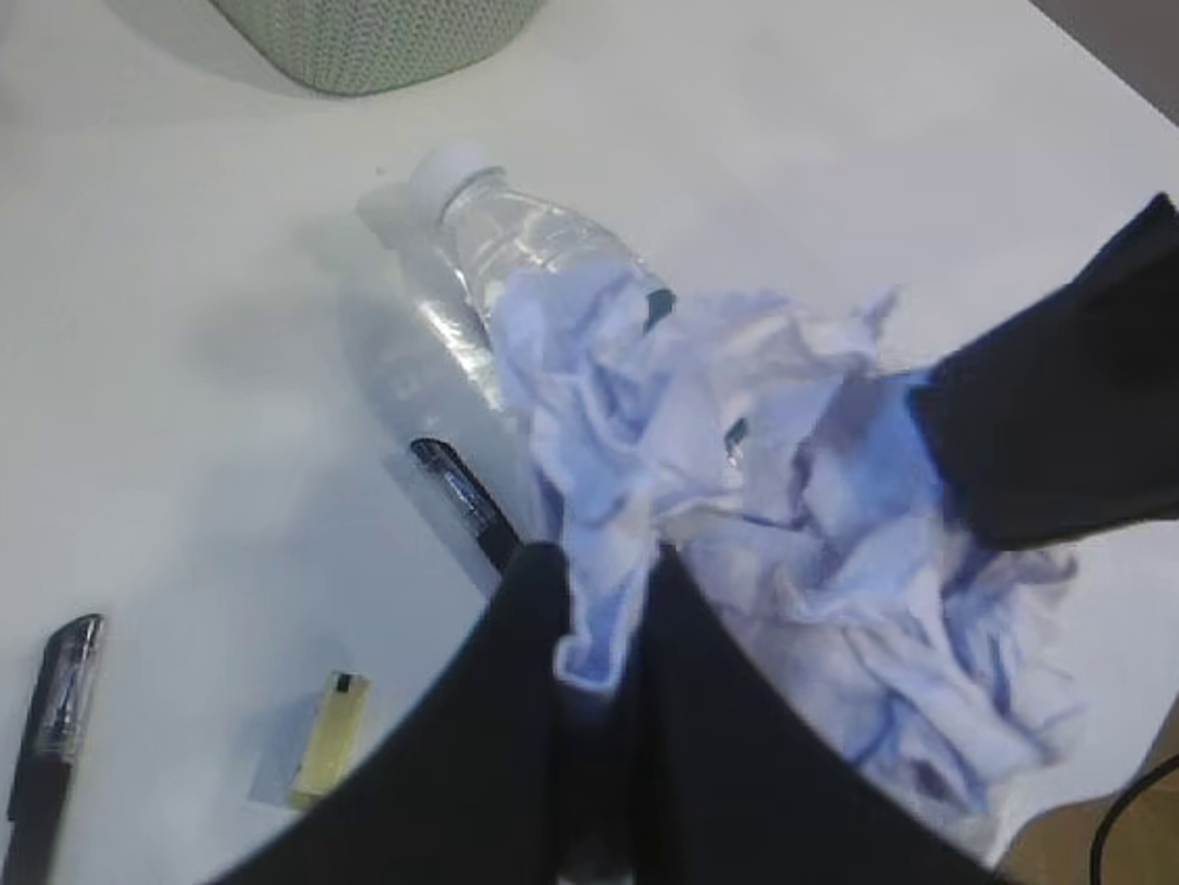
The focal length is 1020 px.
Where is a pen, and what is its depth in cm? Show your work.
Location: (59, 706)
Edge pixels: (21, 742), (75, 755)
Size in pixels = √((75 - 21)² + (755 - 742)²) = 56 px
Physical size ≈ 1.4 cm
Depth = focal length × physical size / size in pixels = 1020 × 1.4 / 56 = 25.5 cm
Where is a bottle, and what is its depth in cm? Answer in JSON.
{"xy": [495, 228], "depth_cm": 36.0}
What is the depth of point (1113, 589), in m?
0.413
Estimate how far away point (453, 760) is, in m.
0.076
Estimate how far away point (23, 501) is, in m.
0.298
